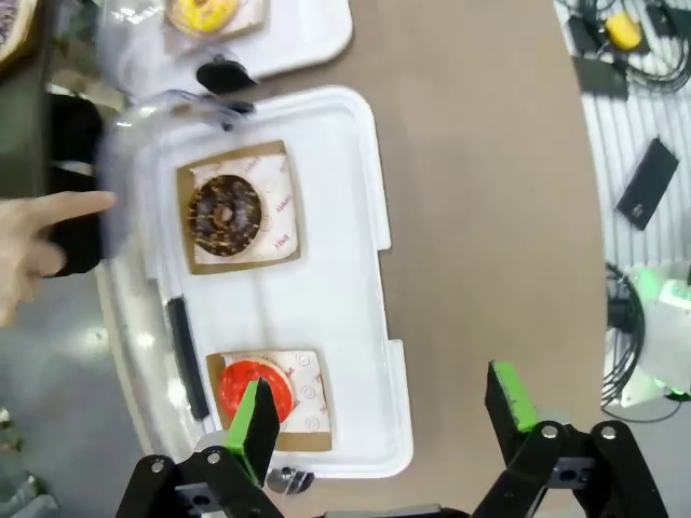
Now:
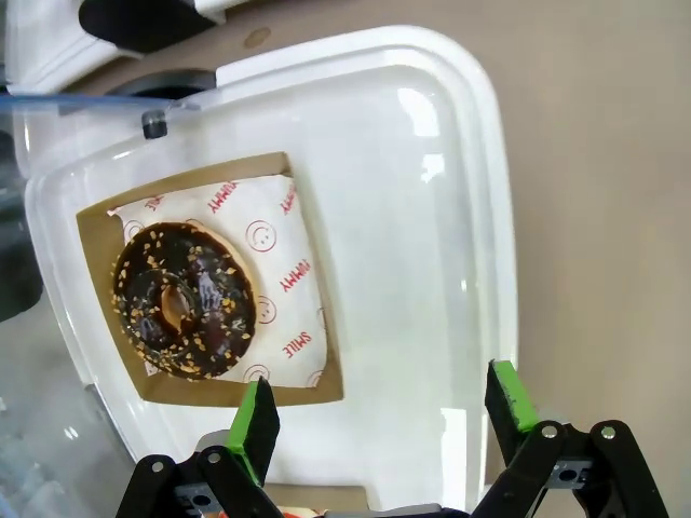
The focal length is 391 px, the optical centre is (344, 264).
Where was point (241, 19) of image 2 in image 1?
[269, 83]
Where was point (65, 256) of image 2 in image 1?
[155, 196]
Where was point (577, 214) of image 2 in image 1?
[428, 175]
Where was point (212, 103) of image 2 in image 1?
[253, 119]
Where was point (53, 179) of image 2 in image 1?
[157, 152]
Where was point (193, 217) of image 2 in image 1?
[237, 174]
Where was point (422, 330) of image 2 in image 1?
[345, 234]
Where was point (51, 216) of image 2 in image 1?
[151, 172]
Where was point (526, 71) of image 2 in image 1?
[400, 106]
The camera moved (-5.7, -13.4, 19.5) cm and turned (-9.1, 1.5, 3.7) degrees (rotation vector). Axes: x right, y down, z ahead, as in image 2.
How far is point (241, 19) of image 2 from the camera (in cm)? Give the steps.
Same point in image 1: (269, 83)
Lens distortion: too large to triangulate
Estimated depth ≈ 18.2 cm
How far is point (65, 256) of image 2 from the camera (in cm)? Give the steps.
Same point in image 1: (155, 196)
Lens distortion: too large to triangulate
Estimated depth ≈ 23.4 cm
